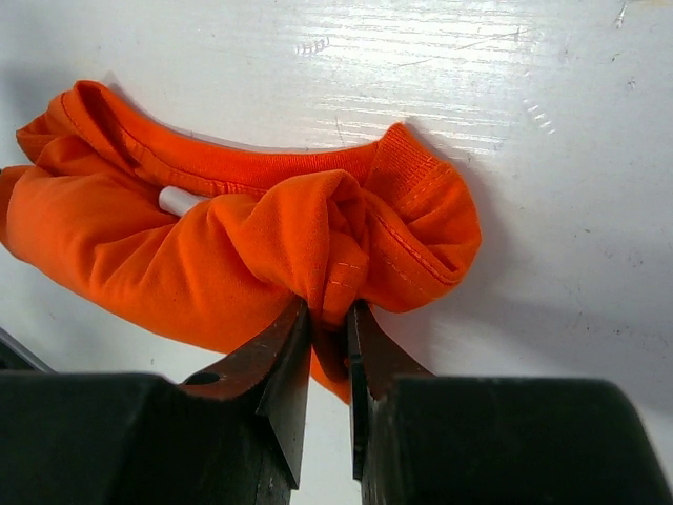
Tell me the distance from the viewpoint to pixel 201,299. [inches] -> about 6.2 inches
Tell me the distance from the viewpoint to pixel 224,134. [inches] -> about 7.6 inches
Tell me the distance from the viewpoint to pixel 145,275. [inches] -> about 6.6 inches
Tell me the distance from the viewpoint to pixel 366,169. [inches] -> about 5.9 inches
